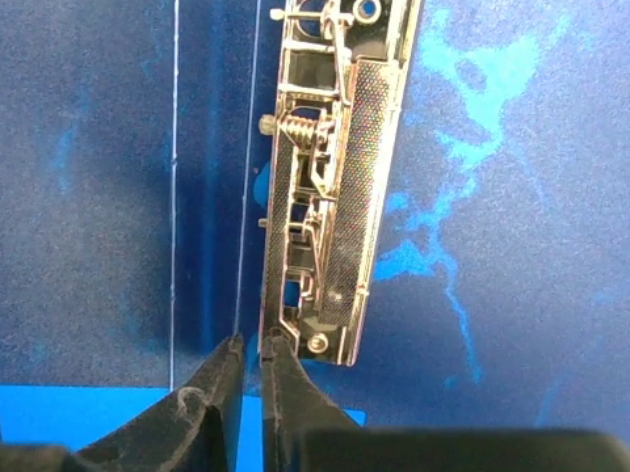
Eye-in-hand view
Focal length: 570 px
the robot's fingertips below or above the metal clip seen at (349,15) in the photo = below
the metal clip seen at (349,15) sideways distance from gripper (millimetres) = right: 23
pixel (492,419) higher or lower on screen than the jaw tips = lower
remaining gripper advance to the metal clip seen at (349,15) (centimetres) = 4.0
